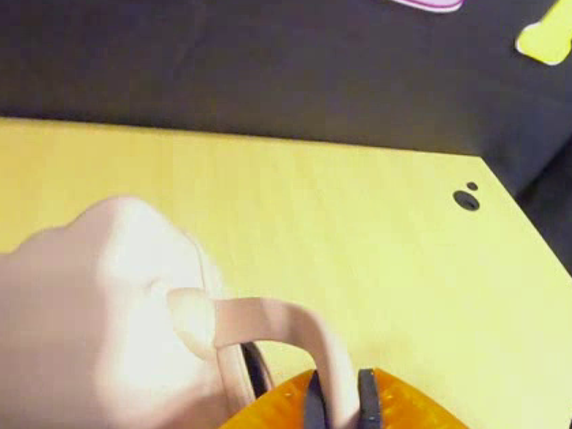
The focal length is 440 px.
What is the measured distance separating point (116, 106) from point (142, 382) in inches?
21.40

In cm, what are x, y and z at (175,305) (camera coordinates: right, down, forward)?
(-4.1, 3.8, 15.4)

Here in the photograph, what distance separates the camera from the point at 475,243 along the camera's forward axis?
0.708 meters

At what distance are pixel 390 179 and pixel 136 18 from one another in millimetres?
504

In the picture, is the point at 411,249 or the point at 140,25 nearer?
the point at 140,25

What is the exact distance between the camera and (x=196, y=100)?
604mm

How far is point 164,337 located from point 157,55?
481mm

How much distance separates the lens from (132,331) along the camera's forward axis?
13.8cm

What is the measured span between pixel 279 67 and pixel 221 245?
0.919ft

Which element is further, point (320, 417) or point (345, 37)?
point (345, 37)

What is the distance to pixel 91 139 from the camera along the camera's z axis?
585mm

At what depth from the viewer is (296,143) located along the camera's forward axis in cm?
72.5

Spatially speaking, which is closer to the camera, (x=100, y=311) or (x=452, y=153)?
(x=100, y=311)

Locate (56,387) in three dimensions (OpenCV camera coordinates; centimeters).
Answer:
(-7.8, 6.5, 12.1)

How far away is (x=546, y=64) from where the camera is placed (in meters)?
0.631

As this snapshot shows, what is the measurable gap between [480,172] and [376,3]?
526 millimetres

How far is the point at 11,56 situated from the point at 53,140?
15.2 cm

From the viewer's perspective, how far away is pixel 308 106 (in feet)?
2.146

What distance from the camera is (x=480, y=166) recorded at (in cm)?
87.9

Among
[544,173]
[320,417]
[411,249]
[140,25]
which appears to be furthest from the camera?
[544,173]

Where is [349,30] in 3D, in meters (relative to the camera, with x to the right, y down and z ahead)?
(0.076, -0.270, 0.525)

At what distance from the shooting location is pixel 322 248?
59.9cm

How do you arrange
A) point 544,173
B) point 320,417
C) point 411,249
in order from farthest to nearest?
point 544,173
point 411,249
point 320,417
